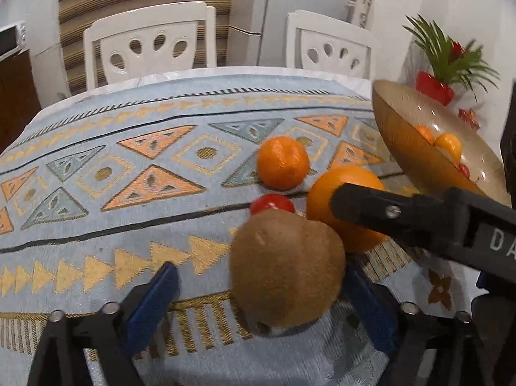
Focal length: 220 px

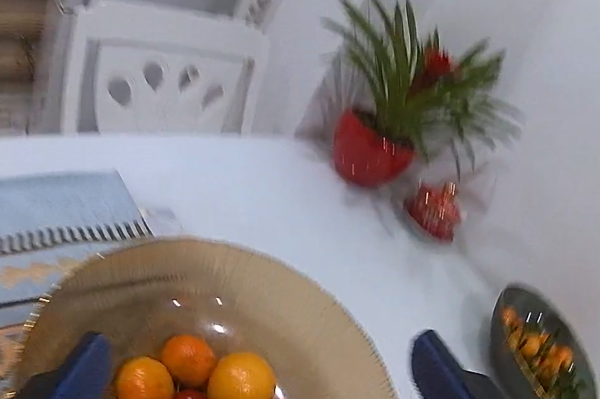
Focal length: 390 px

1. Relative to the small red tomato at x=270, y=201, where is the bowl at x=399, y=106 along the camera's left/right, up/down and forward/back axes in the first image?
Right: 214mm; up: 153mm; forward: 133mm
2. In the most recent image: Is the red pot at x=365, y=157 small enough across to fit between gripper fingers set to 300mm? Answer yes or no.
Yes
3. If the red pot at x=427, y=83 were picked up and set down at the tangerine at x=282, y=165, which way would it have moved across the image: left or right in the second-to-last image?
Left
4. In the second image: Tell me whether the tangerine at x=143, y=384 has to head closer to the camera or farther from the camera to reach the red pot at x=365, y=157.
Farther
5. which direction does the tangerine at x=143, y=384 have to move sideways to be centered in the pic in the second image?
Right
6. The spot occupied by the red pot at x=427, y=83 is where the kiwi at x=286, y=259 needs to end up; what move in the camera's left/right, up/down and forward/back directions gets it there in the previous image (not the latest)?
Right: 538mm; up: 417mm; forward: 403mm
